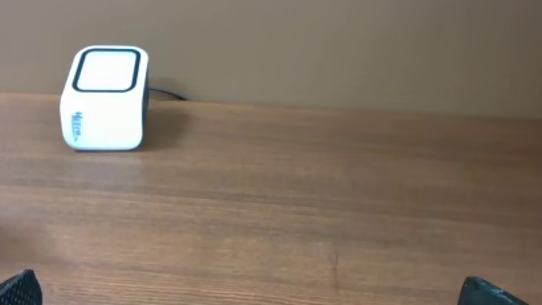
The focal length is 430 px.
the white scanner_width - 94 mm
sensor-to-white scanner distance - 480 mm
